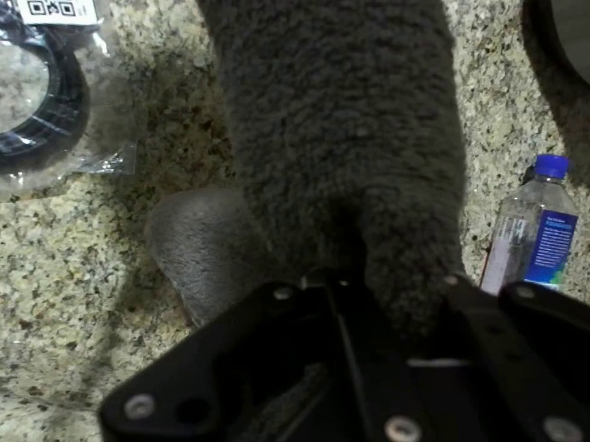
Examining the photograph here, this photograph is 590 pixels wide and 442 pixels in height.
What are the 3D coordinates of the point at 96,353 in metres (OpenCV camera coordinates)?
(-0.178, 0.120, 0.405)

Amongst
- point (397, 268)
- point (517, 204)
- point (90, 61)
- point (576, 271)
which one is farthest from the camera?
point (576, 271)

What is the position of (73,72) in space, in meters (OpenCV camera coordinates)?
(-0.171, -0.115, 0.349)

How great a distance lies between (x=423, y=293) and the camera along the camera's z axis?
122 mm

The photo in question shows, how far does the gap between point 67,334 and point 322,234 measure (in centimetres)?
34.6

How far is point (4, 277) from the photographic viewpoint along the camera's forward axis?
37.1cm

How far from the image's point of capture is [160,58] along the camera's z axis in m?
0.375

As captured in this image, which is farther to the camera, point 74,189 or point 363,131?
point 74,189

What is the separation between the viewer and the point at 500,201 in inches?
20.19

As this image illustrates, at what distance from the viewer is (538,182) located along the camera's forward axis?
483mm

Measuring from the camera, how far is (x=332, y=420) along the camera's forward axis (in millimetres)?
82

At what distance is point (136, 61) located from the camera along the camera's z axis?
370 millimetres

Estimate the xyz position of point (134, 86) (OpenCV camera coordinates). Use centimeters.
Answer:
(-13.3, -11.2, 37.3)

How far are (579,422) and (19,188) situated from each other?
396 mm

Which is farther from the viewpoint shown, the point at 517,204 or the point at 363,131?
the point at 517,204

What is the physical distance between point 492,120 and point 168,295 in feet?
1.254

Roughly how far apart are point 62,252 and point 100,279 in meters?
0.038

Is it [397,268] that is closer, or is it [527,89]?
[397,268]

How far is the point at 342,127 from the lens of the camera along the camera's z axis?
0.408 ft

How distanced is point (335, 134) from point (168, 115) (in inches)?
11.56

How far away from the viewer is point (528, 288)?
12.5 centimetres

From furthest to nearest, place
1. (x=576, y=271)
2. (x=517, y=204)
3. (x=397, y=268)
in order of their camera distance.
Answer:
(x=576, y=271), (x=517, y=204), (x=397, y=268)

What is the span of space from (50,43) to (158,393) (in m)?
0.332
